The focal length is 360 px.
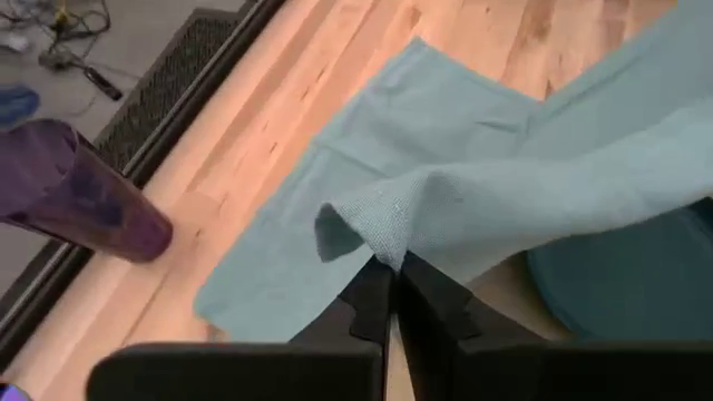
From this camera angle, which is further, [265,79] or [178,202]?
[265,79]

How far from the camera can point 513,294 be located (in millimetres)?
351

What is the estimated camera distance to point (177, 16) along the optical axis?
1910mm

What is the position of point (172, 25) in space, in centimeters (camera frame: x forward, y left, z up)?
(188.1, 98.8, 94.4)

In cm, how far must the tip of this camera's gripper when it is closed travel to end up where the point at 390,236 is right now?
1.3

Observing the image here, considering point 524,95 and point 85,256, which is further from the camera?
point 524,95

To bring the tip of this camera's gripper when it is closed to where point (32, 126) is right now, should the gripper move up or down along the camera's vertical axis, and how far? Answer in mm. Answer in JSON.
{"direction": "up", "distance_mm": 83}

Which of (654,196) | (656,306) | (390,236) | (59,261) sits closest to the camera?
(390,236)

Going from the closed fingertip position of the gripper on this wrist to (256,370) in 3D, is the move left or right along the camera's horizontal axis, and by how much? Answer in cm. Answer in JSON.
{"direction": "left", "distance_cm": 2.0}

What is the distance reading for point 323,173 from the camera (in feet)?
1.416

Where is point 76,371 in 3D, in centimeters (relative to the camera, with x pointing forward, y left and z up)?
(35.8, 28.4, -16.8)

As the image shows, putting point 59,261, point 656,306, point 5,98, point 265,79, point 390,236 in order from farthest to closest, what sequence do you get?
point 5,98 > point 265,79 > point 59,261 > point 656,306 > point 390,236

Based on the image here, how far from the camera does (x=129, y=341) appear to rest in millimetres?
366

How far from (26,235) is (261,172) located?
4.980ft

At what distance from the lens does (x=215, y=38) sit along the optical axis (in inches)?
34.98

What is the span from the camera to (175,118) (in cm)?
47.0

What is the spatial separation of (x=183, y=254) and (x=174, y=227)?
0.123 ft

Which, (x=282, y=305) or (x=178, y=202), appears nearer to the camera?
(x=282, y=305)

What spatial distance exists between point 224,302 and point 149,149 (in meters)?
0.224

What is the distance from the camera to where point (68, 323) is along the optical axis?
1.246 ft

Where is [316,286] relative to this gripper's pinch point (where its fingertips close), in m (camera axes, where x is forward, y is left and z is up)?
(0.263, 0.054, -0.066)

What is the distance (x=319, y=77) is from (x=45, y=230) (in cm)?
35.2

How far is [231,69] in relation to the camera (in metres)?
0.523

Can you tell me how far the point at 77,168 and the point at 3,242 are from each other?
1.616 metres

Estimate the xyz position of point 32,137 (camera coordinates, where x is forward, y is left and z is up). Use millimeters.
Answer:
(300, 275, 56)

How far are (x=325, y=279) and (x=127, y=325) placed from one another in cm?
21.3

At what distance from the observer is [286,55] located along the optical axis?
52.7 centimetres
